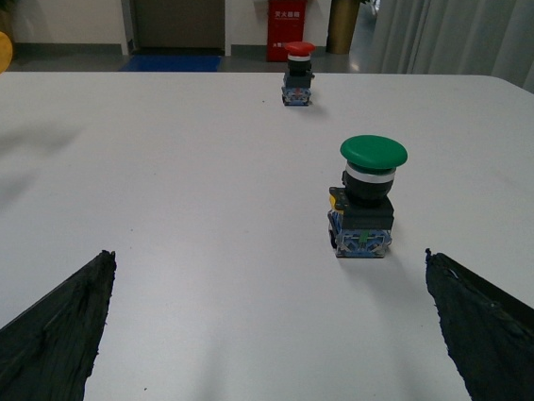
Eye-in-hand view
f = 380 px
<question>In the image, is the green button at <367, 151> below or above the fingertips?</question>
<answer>In the image, the green button at <367, 151> is above the fingertips.</answer>
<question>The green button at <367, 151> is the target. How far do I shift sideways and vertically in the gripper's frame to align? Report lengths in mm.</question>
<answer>Move the gripper 69 millimetres right and 24 millimetres down.</answer>
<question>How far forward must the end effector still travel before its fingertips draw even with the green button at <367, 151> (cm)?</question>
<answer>About 11.9 centimetres along the axis.</answer>
